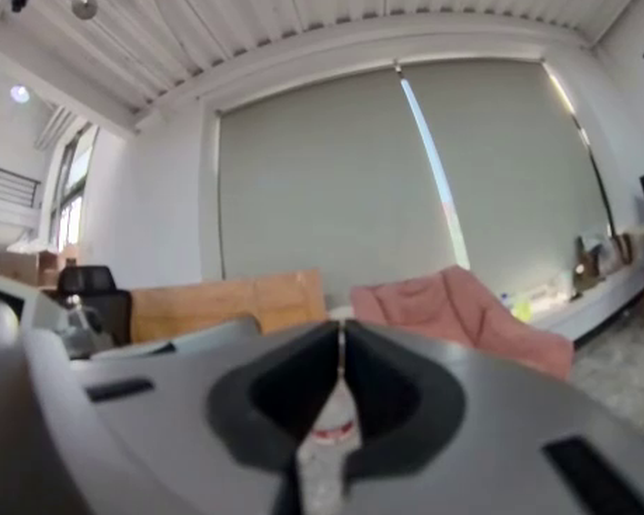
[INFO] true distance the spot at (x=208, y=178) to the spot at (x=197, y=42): 122.3cm.
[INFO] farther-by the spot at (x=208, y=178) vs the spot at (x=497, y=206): 39.0cm.
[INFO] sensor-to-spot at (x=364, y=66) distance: 128.8cm.
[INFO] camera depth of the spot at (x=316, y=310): 116.3cm.
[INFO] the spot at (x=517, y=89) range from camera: 101.7cm.
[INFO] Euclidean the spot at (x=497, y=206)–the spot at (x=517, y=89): 123.0cm.
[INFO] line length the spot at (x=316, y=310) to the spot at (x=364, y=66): 190.8cm.
